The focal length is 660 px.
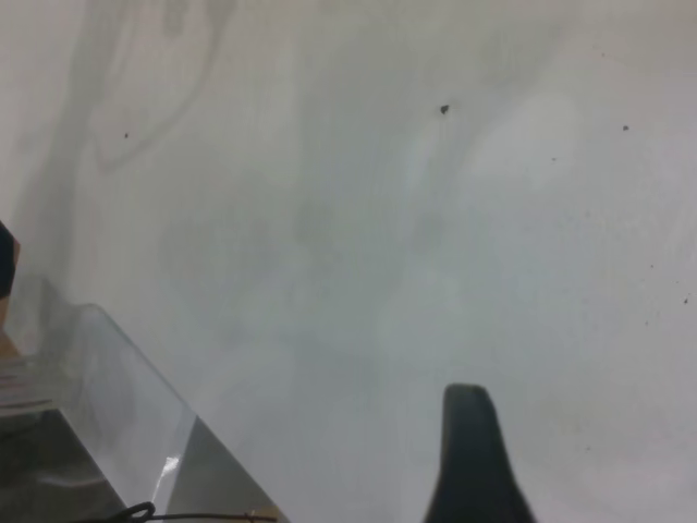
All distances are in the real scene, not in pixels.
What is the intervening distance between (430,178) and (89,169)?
1.099 feet

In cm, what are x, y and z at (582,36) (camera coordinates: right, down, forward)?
(9.2, -8.9, 25.8)

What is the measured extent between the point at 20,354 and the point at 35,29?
0.298 metres

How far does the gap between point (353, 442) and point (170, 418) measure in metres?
0.169

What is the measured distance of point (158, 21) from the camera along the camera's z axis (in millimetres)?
463

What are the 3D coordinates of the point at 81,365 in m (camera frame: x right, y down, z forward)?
(-0.213, 0.080, 0.545)

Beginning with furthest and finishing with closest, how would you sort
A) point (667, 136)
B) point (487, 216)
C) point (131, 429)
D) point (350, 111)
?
point (131, 429), point (350, 111), point (487, 216), point (667, 136)

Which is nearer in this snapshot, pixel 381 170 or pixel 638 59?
pixel 638 59

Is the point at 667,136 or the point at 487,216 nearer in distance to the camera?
the point at 667,136

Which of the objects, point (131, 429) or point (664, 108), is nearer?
point (664, 108)

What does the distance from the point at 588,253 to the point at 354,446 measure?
15.5 centimetres

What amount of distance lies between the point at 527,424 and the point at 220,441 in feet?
0.702

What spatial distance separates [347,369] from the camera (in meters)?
0.342

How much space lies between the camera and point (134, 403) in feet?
1.599

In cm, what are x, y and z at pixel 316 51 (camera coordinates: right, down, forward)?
(-1.4, -11.6, 35.7)

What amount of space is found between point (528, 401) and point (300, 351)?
137mm

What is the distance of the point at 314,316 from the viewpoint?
35.9cm

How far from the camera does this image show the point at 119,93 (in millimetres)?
501

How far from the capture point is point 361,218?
0.335m

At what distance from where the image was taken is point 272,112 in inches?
15.02

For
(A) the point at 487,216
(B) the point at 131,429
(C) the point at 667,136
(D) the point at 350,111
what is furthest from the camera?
(B) the point at 131,429

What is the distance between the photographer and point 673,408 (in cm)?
23.5

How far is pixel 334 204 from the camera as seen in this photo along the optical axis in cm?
34.8
